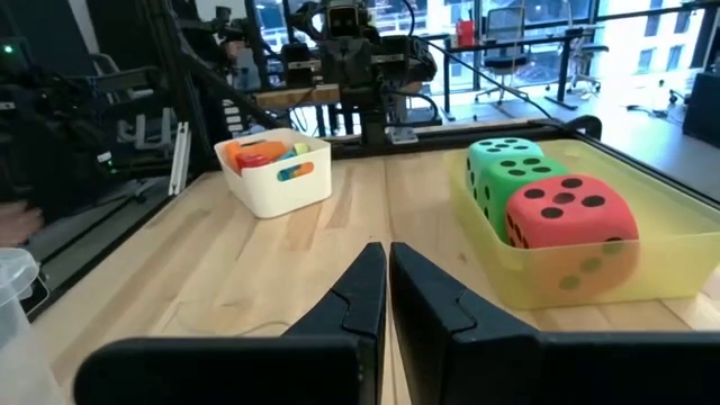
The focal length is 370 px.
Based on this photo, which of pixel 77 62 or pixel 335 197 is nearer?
pixel 335 197

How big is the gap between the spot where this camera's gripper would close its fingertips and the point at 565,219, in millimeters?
228

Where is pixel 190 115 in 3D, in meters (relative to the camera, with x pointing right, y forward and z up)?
(-0.322, 0.705, 0.164)

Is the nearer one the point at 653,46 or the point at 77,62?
the point at 77,62

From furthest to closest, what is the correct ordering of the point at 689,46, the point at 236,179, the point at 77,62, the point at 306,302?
1. the point at 689,46
2. the point at 77,62
3. the point at 236,179
4. the point at 306,302

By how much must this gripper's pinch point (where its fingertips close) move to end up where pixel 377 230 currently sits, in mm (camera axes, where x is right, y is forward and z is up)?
(15, 359, -20)

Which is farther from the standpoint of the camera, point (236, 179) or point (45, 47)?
point (45, 47)

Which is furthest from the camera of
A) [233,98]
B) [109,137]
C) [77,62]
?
[77,62]

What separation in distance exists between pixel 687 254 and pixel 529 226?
119 millimetres

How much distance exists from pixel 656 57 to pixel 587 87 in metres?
0.639

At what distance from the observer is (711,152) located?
2.572 m

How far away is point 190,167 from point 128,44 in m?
2.370

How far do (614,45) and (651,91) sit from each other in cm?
62.9

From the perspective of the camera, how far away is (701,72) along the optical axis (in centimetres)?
277.5

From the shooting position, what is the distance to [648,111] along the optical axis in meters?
3.584

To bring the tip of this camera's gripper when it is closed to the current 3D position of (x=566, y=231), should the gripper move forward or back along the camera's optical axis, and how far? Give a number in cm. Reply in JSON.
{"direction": "forward", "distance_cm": 16.9}

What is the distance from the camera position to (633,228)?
274 millimetres

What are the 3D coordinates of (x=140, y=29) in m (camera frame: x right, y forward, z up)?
(-1.474, 2.461, 1.154)

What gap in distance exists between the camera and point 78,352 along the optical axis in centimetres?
32.3

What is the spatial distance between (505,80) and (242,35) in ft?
10.793

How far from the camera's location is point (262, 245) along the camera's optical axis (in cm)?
46.0

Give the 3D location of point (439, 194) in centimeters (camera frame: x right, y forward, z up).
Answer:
(12.1, 54.3, 0.9)

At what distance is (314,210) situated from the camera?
1.761 ft

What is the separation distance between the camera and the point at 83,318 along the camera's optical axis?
1.198ft

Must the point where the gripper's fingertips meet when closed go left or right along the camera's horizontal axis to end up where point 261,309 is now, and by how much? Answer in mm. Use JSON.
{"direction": "left", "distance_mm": 103}

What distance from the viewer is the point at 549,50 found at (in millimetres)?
4120

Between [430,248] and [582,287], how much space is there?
0.158 meters
